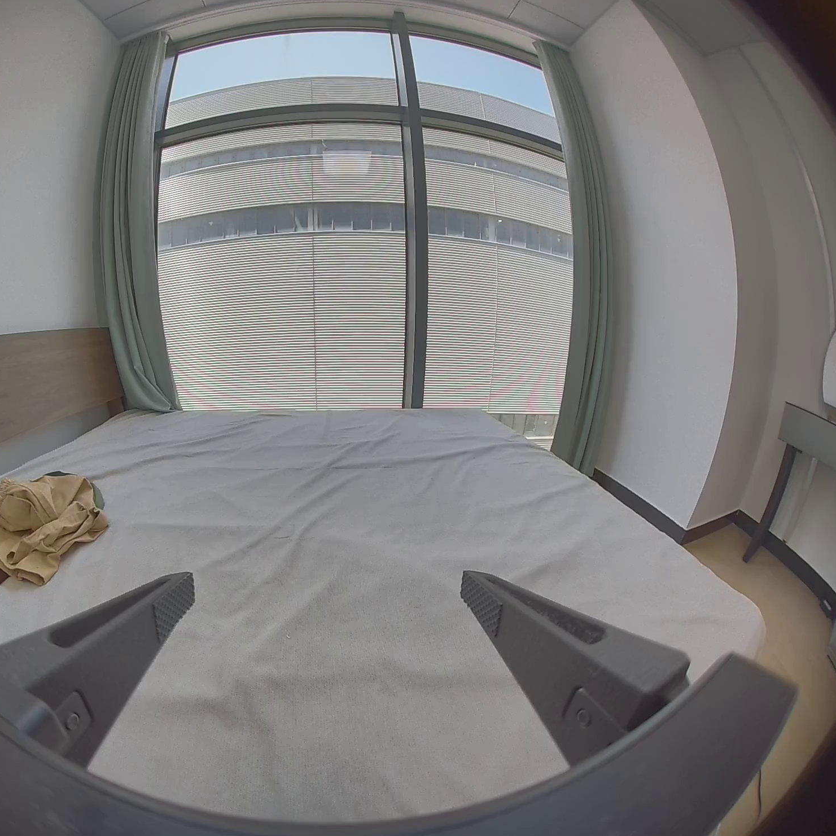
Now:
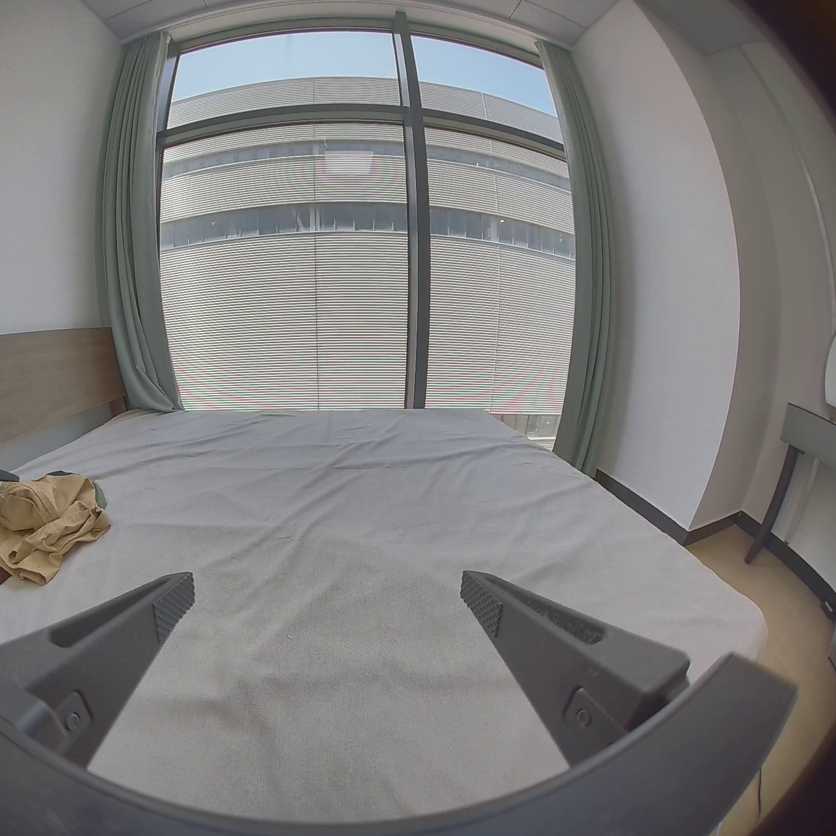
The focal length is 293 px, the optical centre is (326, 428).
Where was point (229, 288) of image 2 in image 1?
[227, 288]
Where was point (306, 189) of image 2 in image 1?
[303, 190]
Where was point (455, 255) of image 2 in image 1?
[454, 255]
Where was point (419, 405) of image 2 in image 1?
[416, 404]
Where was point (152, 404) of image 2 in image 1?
[150, 404]
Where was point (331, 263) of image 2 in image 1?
[328, 263]
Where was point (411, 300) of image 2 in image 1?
[409, 300]
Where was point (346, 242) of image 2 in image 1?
[344, 242]
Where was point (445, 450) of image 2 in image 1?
[443, 450]
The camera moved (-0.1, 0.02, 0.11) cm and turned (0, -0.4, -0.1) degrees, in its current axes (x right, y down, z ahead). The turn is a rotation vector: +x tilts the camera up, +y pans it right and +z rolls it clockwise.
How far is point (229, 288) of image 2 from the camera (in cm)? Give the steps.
Match in image 1: (227, 288)
Lens distortion: too large to triangulate
Depth by eye ≈ 139.4 cm
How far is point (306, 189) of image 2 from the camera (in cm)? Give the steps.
Match in image 1: (303, 190)
Lens distortion: too large to triangulate
Depth by eye ≈ 125.9 cm
